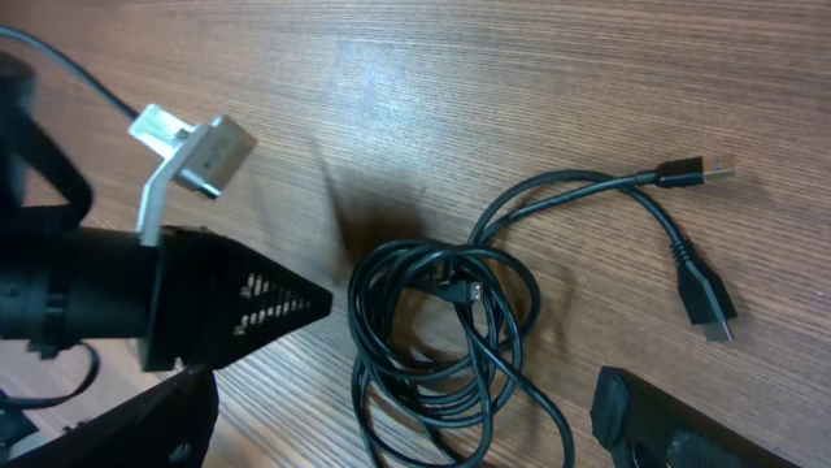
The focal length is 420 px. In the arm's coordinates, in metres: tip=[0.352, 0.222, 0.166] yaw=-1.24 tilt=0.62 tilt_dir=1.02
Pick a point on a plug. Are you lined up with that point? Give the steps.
Plug: at (705, 298)
Spot straight below the gripper: (531, 303)
Offset right in the image ≈ 0.085 m
Offset up in the image ≈ 0.009 m
Image right, in the arm's axes = (cos(yaw), sin(yaw)) = (cos(-1.24), sin(-1.24)) = (0.325, -0.946)
Image up, in the arm's axes = (-sin(yaw), cos(yaw)) = (0.946, 0.325)
Move = offset right × image right + offset up × image up = 0.085 × (0.325, -0.946) + 0.009 × (0.946, 0.325) = (0.036, -0.077) m
Target = tip + move = (0.352, 0.222) + (0.036, -0.077) = (0.388, 0.145) m
Distance to move = √(0.036² + (-0.077)²) = 0.085 m
Lined up (within 0.02 m)? 0.085 ≥ 0.02, so no
